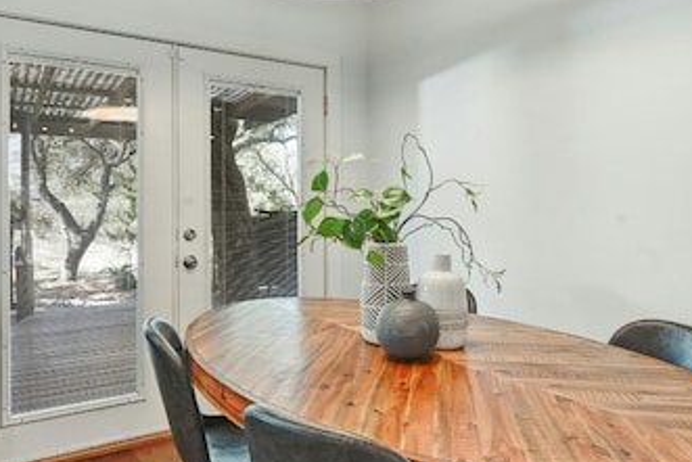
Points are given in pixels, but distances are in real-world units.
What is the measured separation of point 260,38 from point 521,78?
4.86 feet

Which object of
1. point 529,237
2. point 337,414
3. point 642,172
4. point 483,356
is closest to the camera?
point 337,414

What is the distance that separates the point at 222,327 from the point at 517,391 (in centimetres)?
98

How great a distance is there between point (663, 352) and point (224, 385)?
4.11 ft

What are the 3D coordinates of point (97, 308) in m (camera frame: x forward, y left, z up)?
(2.83, 1.21, -0.37)

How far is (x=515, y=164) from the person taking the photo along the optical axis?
2666 millimetres

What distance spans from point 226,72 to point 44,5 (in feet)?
2.98

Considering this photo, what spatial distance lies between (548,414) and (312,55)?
2.72 meters

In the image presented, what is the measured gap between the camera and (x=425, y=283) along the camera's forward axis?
160cm

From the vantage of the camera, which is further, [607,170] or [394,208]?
[607,170]

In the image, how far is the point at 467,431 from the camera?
3.42 ft

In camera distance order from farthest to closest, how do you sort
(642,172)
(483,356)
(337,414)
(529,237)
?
1. (529,237)
2. (642,172)
3. (483,356)
4. (337,414)

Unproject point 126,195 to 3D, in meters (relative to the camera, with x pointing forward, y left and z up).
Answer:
(2.85, 1.09, 0.18)

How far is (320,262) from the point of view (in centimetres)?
351

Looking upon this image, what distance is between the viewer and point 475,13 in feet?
9.42

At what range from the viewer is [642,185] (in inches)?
84.9

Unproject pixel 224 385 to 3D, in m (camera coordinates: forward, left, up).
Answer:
(1.33, 0.27, -0.35)

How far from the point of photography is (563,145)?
2.44 metres

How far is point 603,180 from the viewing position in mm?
2294

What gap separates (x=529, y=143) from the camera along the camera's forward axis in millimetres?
2594

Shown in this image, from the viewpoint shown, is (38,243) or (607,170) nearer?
(607,170)

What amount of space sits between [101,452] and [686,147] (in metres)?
2.87

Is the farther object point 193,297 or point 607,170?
point 193,297
